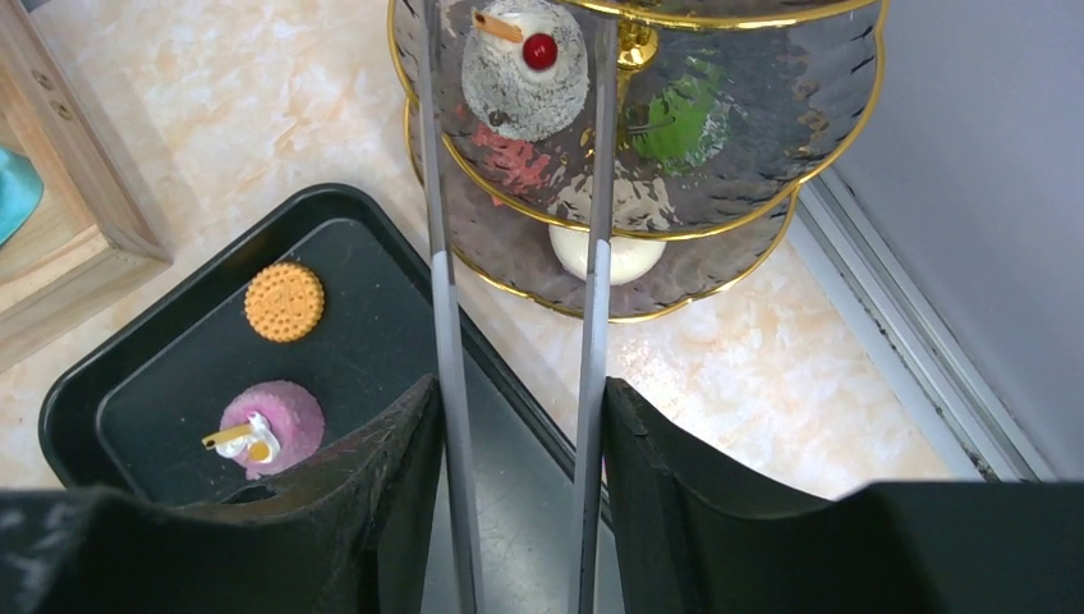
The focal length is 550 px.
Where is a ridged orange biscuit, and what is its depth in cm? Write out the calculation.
Position in the image: (284, 297)
Opposite edges: (266, 338), (302, 266)
Size in pixels = √((302 - 266)² + (338 - 266)²) = 80 px
True size ≈ 4.9 cm
Distance = focal length · true size / size in pixels = 550 · 4.9 / 80 = 33.7 cm
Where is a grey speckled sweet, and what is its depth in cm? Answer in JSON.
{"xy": [524, 101], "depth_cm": 20.8}
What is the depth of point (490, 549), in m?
0.330
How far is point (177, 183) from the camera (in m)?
0.358
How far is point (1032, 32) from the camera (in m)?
0.232
